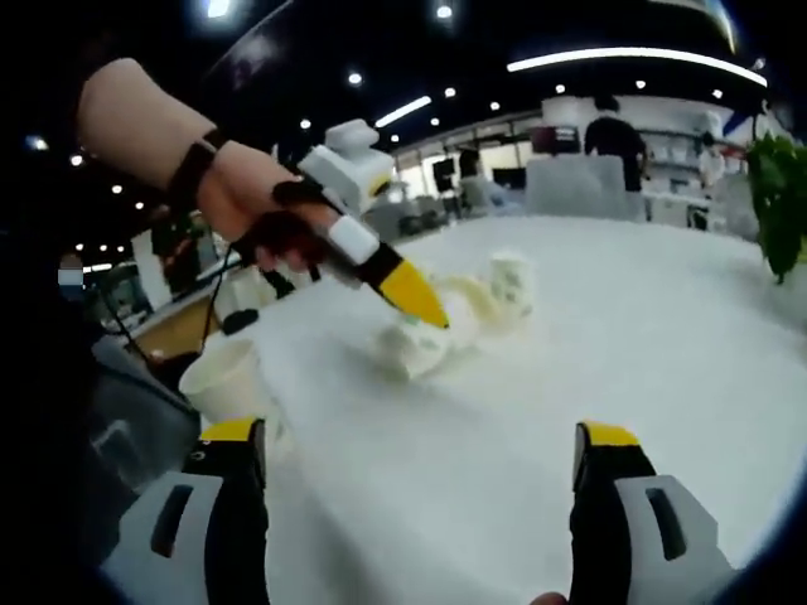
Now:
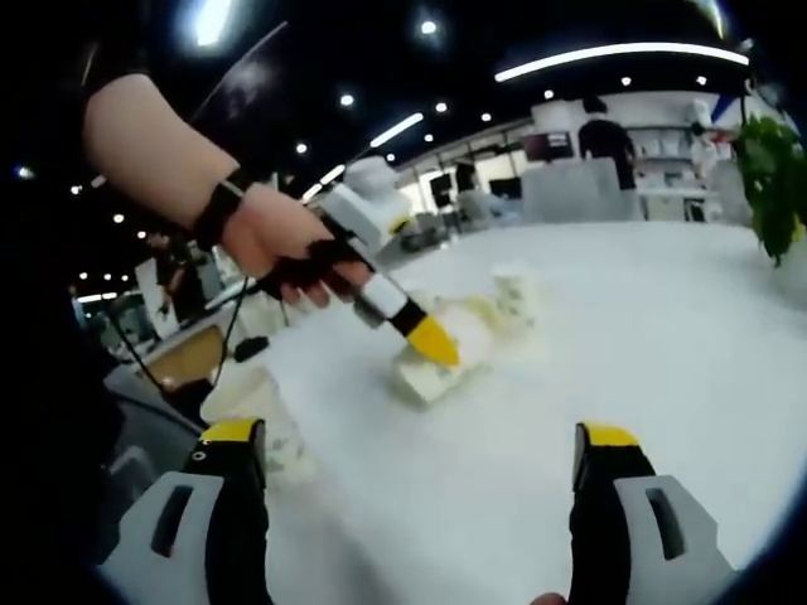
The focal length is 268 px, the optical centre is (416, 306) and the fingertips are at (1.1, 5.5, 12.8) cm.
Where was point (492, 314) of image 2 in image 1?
[486, 298]
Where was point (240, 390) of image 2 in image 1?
[222, 362]
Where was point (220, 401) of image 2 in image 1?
[201, 374]
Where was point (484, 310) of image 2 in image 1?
[478, 293]
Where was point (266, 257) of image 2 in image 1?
[241, 218]
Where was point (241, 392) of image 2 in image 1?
[223, 365]
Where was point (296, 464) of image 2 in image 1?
[277, 441]
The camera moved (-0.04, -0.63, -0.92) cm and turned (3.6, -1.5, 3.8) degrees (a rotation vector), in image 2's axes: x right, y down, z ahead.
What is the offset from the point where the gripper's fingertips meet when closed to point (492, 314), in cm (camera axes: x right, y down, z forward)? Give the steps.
In image 1: (486, 298)
Lens distortion: small
Corrected for the turn = (486, 298) rotated by (-3.6, 1.5, -3.8) degrees = (493, 310)
Parallax in y = 310 - 314 = -4 px, too small to triangulate
Depth by eye: about 28.5 cm
Right of the camera = (x - centre x) * depth / focal length = (492 - 416) * 28.5 / 268 = 8.1 cm
Down from the camera = (y - centre y) * depth / focal length = (314 - 306) * 28.5 / 268 = 0.9 cm
Offset = (right, down, depth) - fingertips = (8.1, 0.9, 28.5) - (1.1, 5.5, 12.8) = (7.0, -4.6, 15.7) cm
Would the fingertips close on that exact spot? no
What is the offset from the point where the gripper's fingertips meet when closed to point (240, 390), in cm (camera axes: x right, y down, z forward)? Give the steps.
In image 1: (222, 362)
Lens distortion: too large to triangulate
Depth by eye: about 18.0 cm
Right of the camera: about -14.7 cm
Down from the camera: about 7.0 cm
Offset = (right, down, depth) - fingertips = (-14.7, 7.0, 18.0) - (1.1, 5.5, 12.8) = (-15.8, 1.5, 5.2) cm
Would the fingertips close on that exact spot? no
